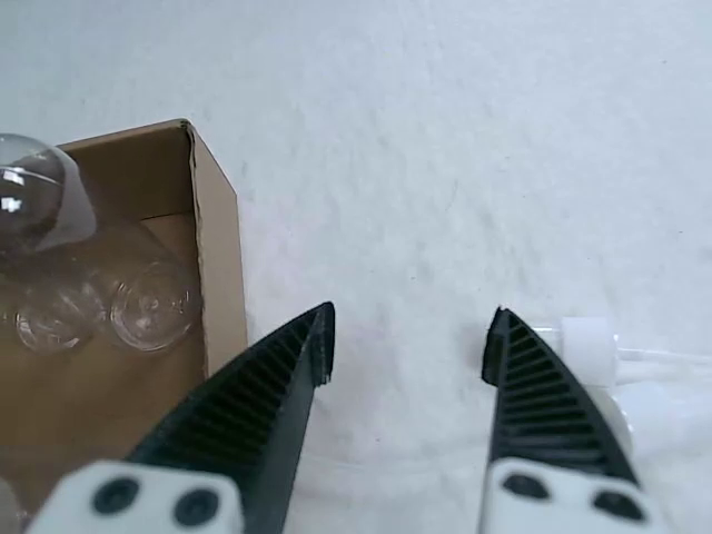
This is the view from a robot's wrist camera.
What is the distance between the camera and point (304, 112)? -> 0.25 m, roughly.
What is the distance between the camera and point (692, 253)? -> 0.20 m, roughly.
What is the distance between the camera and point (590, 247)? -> 0.20 m, roughly.
